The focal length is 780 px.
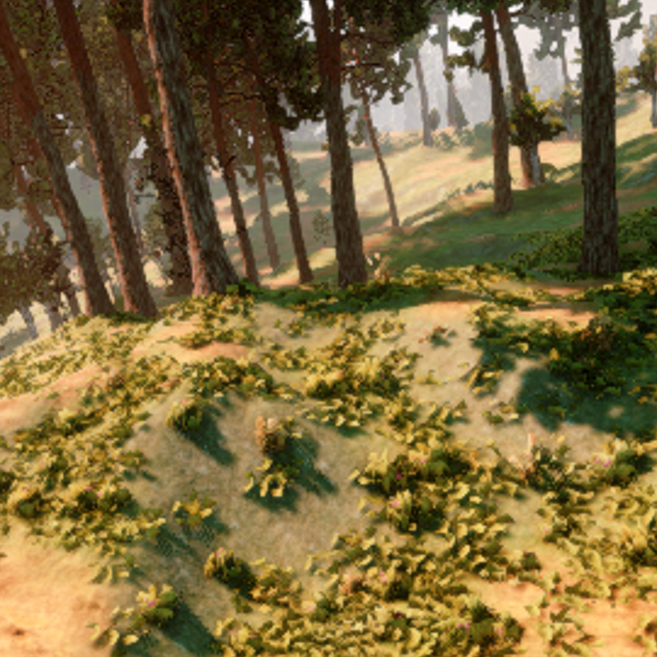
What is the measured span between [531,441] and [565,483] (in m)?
0.83

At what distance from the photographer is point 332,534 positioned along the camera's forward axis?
41.0 ft

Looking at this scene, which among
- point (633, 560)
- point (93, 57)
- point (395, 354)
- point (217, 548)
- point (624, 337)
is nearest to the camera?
point (633, 560)

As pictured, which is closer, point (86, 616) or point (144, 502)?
point (86, 616)

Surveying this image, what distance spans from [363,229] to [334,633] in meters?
71.8

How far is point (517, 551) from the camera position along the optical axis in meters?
11.6

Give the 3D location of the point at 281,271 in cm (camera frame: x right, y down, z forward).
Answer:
(-339, -352, 5147)

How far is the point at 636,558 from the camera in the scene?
1112 centimetres

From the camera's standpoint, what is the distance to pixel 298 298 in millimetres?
17944

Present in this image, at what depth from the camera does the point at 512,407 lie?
13943 mm

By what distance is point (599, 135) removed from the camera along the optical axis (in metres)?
21.8

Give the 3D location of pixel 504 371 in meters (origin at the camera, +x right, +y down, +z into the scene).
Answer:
(3.03, 0.84, 14.51)

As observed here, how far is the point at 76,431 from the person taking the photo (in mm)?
14072

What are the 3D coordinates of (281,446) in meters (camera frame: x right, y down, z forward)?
(-0.87, 2.07, 13.27)

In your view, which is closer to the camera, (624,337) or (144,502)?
(144,502)

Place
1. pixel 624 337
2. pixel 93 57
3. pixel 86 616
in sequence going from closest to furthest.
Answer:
pixel 86 616 → pixel 624 337 → pixel 93 57

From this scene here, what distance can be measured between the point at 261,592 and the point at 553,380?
622 centimetres

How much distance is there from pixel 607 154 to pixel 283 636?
16129mm

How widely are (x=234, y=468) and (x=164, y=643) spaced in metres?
3.72

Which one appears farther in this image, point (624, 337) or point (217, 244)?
point (217, 244)

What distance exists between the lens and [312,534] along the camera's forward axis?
1248 cm

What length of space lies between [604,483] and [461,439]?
2346 mm

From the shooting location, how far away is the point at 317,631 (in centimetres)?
1081
